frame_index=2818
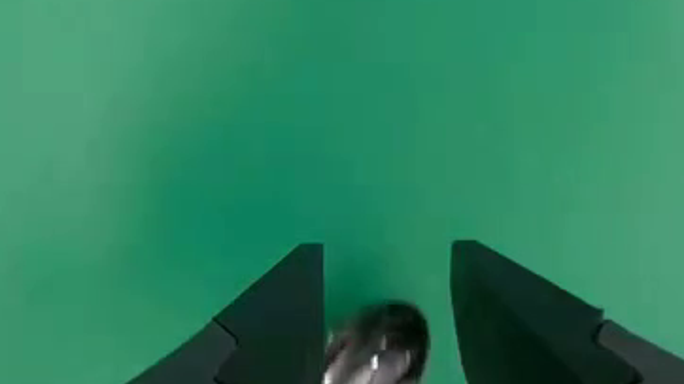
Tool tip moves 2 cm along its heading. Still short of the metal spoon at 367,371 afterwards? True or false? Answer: True.
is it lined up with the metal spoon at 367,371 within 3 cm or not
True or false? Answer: False.
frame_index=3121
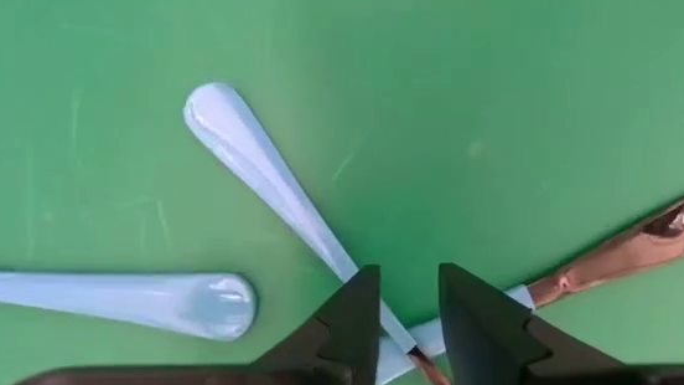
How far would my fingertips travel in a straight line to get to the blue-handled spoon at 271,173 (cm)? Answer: 6.2 cm.
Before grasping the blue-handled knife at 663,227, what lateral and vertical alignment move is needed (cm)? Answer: Right by 9.5 cm, up by 0.2 cm.
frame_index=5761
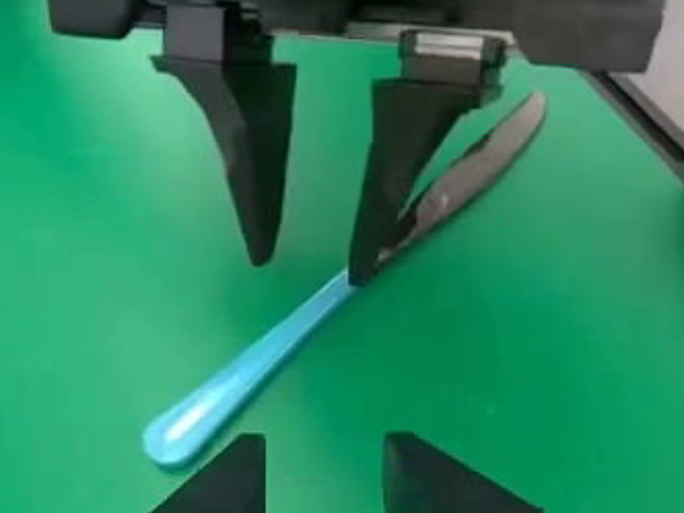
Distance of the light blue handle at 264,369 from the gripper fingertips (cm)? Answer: 13.7 cm.
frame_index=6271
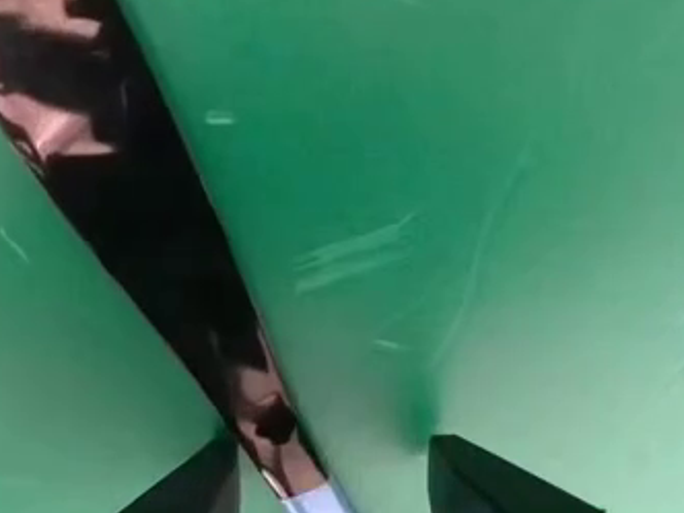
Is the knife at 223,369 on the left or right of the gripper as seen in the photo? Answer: Left.
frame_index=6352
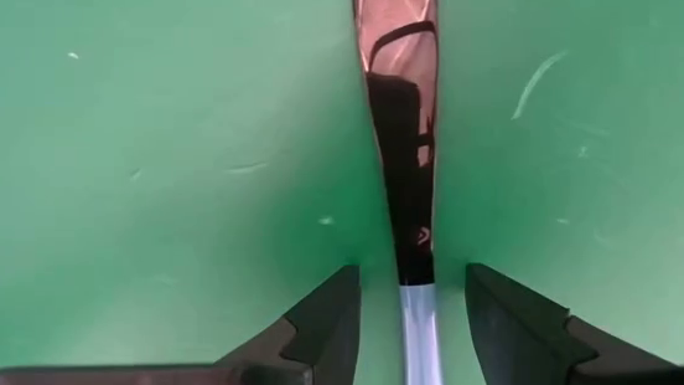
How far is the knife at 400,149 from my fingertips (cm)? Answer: 3.8 cm.
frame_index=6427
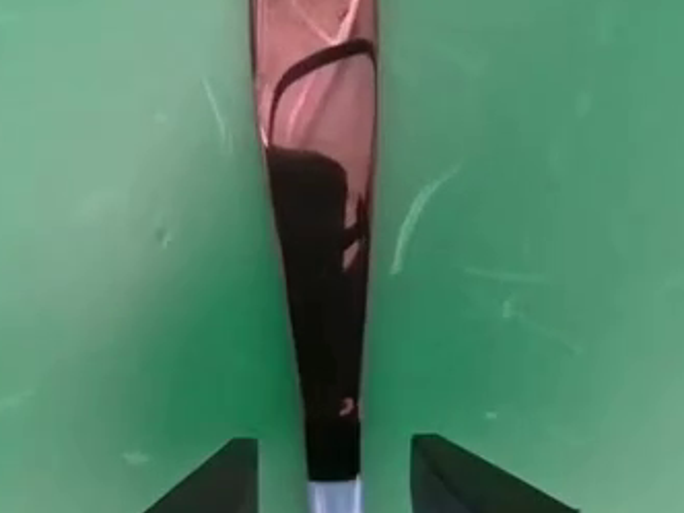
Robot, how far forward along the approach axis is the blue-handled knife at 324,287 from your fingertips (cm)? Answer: 1.2 cm.
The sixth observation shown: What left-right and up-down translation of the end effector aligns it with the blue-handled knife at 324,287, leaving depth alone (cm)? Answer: Left by 0.1 cm, up by 2.8 cm.
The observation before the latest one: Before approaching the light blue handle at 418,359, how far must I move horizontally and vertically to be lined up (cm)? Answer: Right by 0.2 cm, down by 1.9 cm.
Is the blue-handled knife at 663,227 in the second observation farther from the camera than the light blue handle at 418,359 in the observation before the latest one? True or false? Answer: True.
